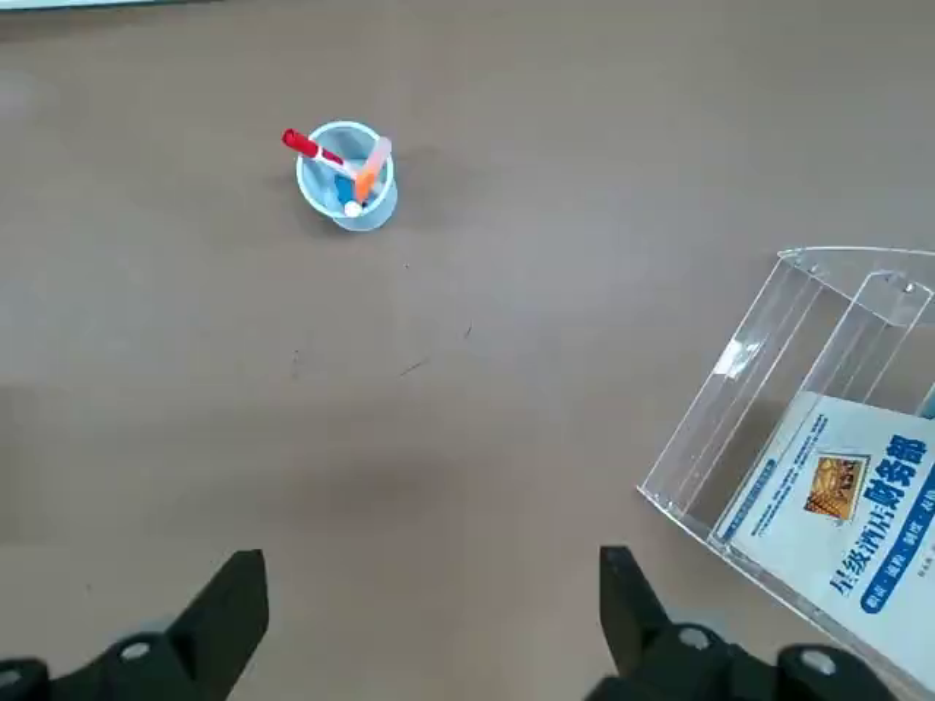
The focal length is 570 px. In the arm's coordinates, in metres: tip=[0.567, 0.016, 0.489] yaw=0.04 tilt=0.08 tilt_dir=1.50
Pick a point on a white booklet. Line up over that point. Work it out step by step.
White booklet: pixel (848, 504)
Where the gripper would land: (460, 385)
Gap right in the picture ≈ 0.321 m
Gap up in the picture ≈ -0.085 m
Picture right, in the arm's axes = (cos(yaw), sin(yaw)) = (cos(0.04), sin(0.04)) = (0.999, 0.040)
Picture up, in the arm's axes = (-sin(yaw), cos(yaw)) = (-0.040, 0.999)
Move = gap right × picture right + gap up × picture up = 0.321 × (0.999, 0.040) + (-0.085) × (-0.040, 0.999) = (0.324, -0.072) m
Goal = tip + move = (0.567, 0.016) + (0.324, -0.072) = (0.891, -0.056) m
Length of the move = √(0.324² + (-0.072)²) = 0.332 m
Lined up before moving (within 0.02 m)? 0.332 ≥ 0.02, so no
